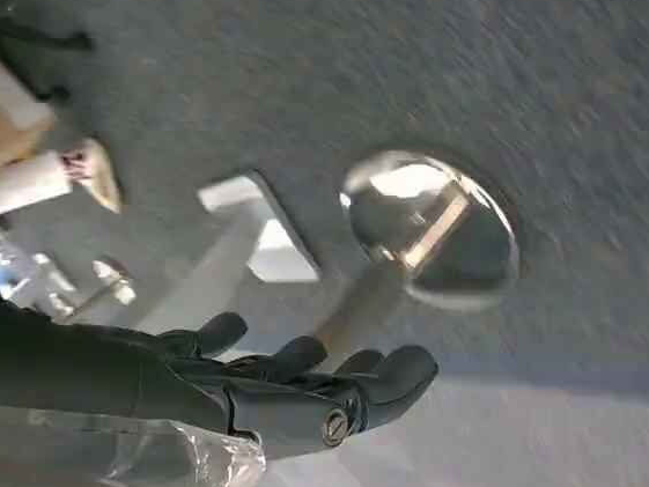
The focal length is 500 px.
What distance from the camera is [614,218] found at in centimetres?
69.9

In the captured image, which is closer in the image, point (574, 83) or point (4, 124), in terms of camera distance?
point (574, 83)

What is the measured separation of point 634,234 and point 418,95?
0.349 m

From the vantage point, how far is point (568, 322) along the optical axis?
2.792ft

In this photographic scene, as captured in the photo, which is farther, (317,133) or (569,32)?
(317,133)

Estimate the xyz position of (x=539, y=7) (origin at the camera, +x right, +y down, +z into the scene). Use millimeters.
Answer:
(246, -272, 593)

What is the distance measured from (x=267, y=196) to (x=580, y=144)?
64.3cm

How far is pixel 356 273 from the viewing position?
3.668 feet

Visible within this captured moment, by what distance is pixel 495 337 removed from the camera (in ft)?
3.174

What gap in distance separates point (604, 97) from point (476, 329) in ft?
1.642

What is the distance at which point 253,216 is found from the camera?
1.157 metres

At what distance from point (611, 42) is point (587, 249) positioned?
0.976 feet

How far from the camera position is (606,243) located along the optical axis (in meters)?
0.728

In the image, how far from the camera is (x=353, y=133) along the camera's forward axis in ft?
2.872

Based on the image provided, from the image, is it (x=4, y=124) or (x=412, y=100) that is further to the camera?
(x=4, y=124)

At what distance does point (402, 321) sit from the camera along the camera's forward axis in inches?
42.98

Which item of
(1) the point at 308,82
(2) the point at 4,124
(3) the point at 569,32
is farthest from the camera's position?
(2) the point at 4,124

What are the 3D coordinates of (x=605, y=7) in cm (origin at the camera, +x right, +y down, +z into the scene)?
(30.0, -25.4, 55.8)

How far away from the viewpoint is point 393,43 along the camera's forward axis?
2.382 feet

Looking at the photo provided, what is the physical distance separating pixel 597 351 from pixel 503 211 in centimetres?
29.5

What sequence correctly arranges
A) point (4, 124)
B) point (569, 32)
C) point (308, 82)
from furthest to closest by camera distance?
point (4, 124) > point (308, 82) > point (569, 32)

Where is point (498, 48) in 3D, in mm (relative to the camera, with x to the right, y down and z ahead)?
(217, -246, 646)

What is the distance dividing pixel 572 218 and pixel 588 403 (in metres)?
0.407
